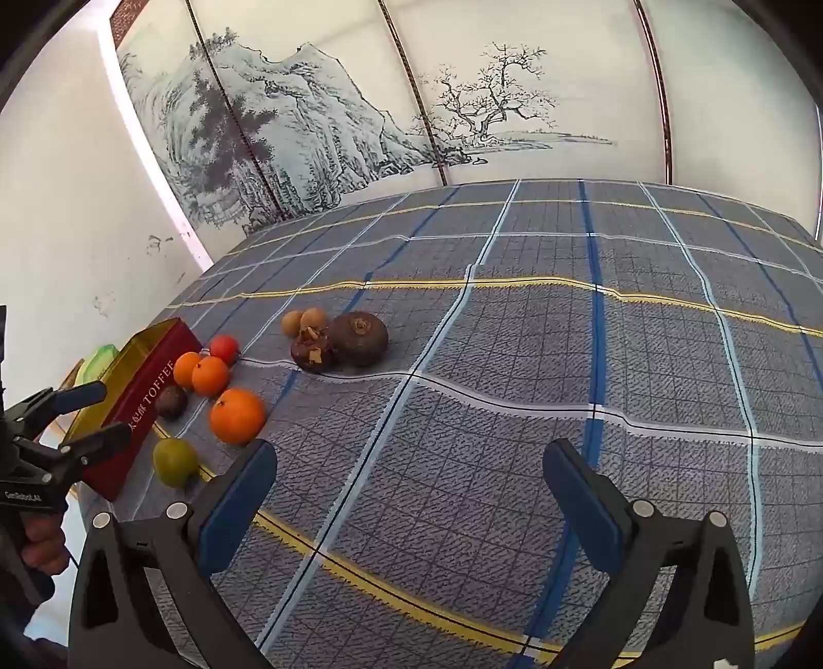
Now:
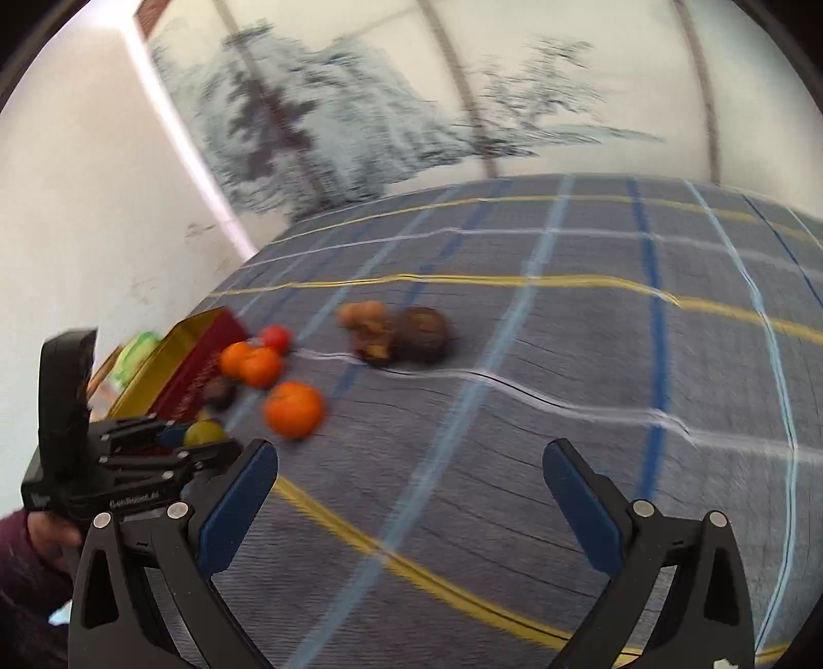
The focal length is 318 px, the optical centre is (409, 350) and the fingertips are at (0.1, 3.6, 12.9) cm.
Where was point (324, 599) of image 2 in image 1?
[267, 601]
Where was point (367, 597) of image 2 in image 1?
[306, 598]
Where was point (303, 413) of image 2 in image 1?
[245, 419]
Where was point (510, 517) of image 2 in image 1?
[444, 517]
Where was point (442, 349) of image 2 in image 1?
[377, 352]
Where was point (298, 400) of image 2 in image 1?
[239, 406]
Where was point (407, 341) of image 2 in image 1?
[345, 346]
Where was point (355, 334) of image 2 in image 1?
[296, 340]
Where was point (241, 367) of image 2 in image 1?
[192, 376]
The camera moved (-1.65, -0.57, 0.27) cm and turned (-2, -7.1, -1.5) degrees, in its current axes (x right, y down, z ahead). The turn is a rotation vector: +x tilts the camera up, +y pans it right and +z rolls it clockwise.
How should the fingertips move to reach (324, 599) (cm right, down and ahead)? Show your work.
Match in image 1: (267, 601)
Lens distortion: too large to triangulate
Depth: about 11.4 cm
Right of the camera: about -4.1 cm
Down from the camera: about 12.0 cm
From the fingertips = (right, down, depth) - fingertips = (-4.1, 12.0, 11.4) - (0.1, 3.6, 12.9) = (-4.2, 8.4, -1.5) cm
If I closed now, would that point be between the fingertips? no
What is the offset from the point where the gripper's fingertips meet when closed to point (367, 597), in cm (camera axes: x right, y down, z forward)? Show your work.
Match in image 1: (306, 598)
Lens distortion: too large to triangulate
Depth: about 11.2 cm
Right of the camera: about -2.0 cm
Down from the camera: about 11.3 cm
From the fingertips = (right, down, depth) - fingertips = (-2.0, 11.3, 11.2) - (0.1, 3.6, 12.9) = (-2.1, 7.7, -1.7) cm
If I closed now, would that point be between the fingertips? no
